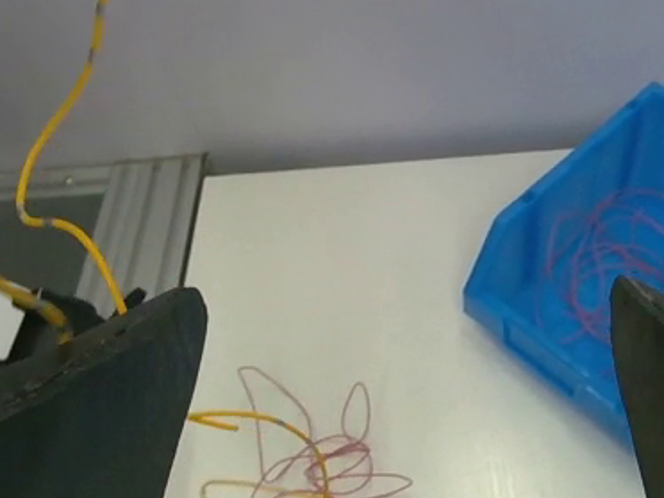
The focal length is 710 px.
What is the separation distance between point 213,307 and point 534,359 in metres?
0.272

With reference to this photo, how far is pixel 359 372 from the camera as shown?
1.845 ft

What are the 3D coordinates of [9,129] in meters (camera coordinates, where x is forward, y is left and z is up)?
(0.711, 0.304, 0.115)

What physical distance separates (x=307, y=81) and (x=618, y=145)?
0.924 feet

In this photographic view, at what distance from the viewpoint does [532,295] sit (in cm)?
57.5

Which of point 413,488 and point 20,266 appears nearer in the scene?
point 413,488

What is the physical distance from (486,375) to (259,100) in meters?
0.326

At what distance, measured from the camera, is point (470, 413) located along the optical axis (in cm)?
52.8

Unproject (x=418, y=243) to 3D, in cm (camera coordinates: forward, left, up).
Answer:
(62.8, -7.8, 0.5)

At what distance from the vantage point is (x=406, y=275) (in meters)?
0.609

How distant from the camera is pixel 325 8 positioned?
0.581m

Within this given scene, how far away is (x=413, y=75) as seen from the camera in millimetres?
635

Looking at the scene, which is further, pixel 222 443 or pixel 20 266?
pixel 20 266

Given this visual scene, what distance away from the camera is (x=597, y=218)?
602mm

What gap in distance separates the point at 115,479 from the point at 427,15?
20.97 inches

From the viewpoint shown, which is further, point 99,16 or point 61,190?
point 61,190

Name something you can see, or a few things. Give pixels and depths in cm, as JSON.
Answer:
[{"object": "blue bin", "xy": [570, 291], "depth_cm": 57.1}]

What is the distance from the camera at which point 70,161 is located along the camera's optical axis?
0.747m
